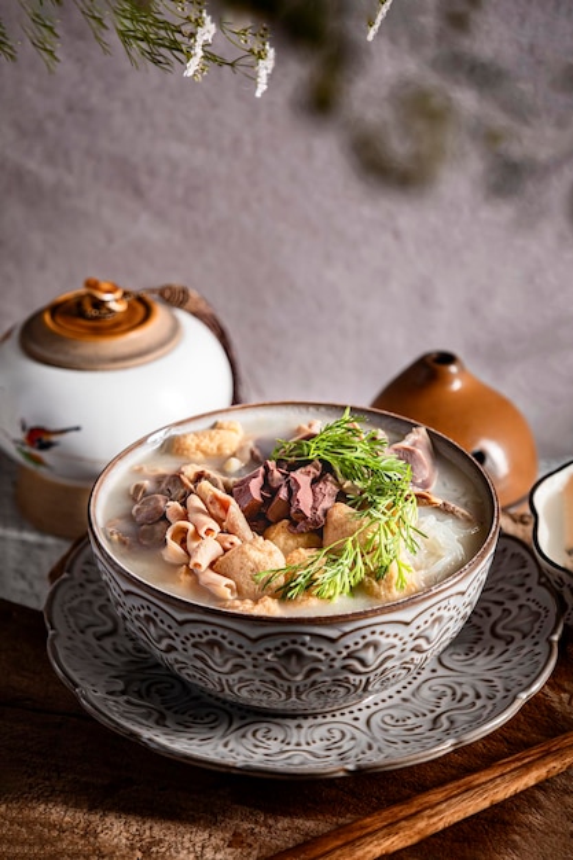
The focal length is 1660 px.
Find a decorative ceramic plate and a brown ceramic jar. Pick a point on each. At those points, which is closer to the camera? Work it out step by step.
Decorative ceramic plate: at (326, 738), depth ≈ 66.5 cm
Brown ceramic jar: at (467, 419), depth ≈ 93.4 cm
Depths: 66.5 < 93.4
Answer: decorative ceramic plate
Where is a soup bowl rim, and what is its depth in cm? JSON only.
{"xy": [290, 618], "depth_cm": 61.7}
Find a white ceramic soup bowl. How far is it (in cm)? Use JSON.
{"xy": [294, 642], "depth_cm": 62.5}
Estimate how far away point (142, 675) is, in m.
0.701
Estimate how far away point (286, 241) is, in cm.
113.8
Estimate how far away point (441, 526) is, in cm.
67.5
